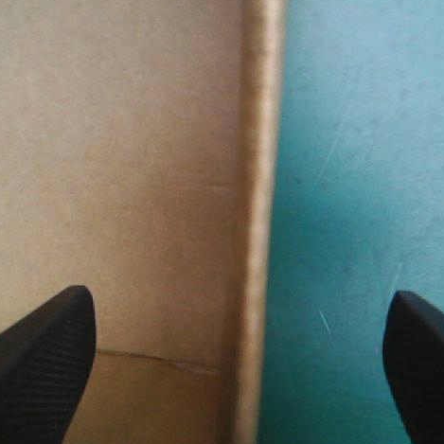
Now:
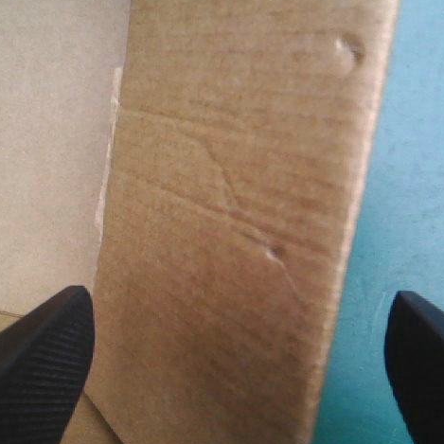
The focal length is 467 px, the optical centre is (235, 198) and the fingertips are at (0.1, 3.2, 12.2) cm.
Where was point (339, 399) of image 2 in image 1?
[353, 385]
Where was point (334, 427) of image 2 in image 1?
[349, 416]
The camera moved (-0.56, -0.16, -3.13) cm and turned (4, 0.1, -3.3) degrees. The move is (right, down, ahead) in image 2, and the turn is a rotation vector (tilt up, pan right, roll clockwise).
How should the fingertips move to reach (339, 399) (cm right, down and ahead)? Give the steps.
Same point in image 1: (353, 385)
Lens distortion: small
Without the rotation = (353, 385) rotated by (-4, -0.1, 3.3) degrees = (344, 431)
Shift in y = 431 − 399 = 32 px
Pixels from centre = 431 − 198 = 233 px
Depth = (focal length × move down − pixels from centre × move ahead) / shift = (467 × (-0.16) − 233 × (-3.13)) / 32 = (-74.72 − (-729.29)) / 32 = 654.57 / 32 = 20.5 cm
Right of the camera = (x − centre x) × depth / focal length = (339 − 235) × 20.5 / 467 = 4.6 cm
Down from the camera = (y − centre y) × depth / focal length = (399 − 198) × 20.5 / 467 = 8.8 cm
Offset = (right, down, depth) − fingertips = (4.6, 8.8, 20.5) − (0.1, 3.2, 12.2) = (4.5, 5.6, 8.3) cm
If I closed now, would that point be between the fingertips? no
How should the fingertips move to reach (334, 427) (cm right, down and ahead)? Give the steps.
Same point in image 1: (349, 416)
Lens distortion: small
Without the rotation = (349, 416) rotated by (-4, -0.1, 3.3) degrees = (338, 464)
Shift in y = 464 − 427 = 37 px
Pixels from centre = 464 − 198 = 266 px
Depth = (focal length × move down − pixels from centre × move ahead) / shift = (467 × (-0.16) − 266 × (-3.13)) / 37 = (-74.72 − (-832.58)) / 37 = 757.86 / 37 = 20.5 cm
Right of the camera ≈ 4.3 cm
Down from the camera ≈ 9.9 cm
Offset = (right, down, depth) − fingertips = (4.3, 9.9, 20.5) − (0.1, 3.2, 12.2) = (4.2, 6.7, 8.3) cm
If I closed now, would that point be between the fingertips? no
